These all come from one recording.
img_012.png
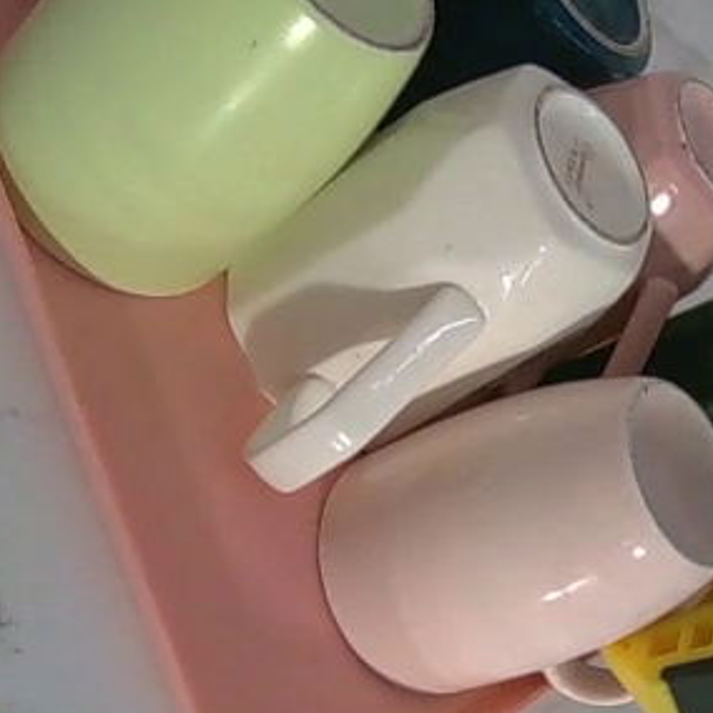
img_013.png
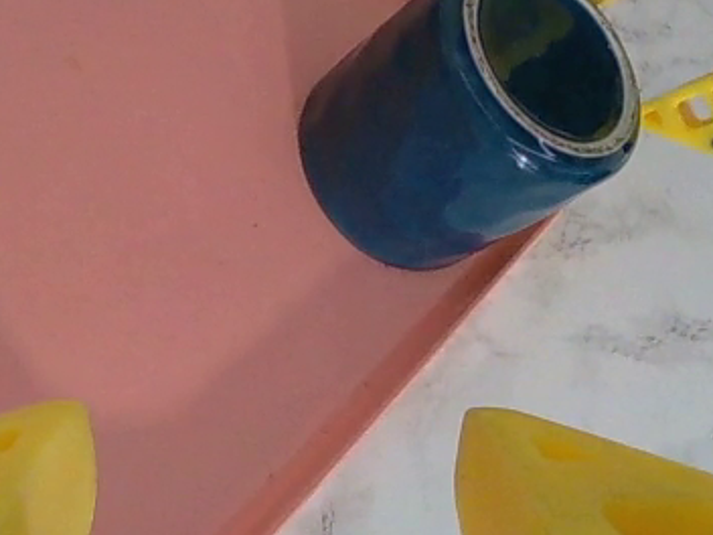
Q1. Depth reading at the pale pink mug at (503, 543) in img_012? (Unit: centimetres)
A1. 25.3 cm

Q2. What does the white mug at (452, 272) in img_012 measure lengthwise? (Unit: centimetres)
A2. 12.3 cm

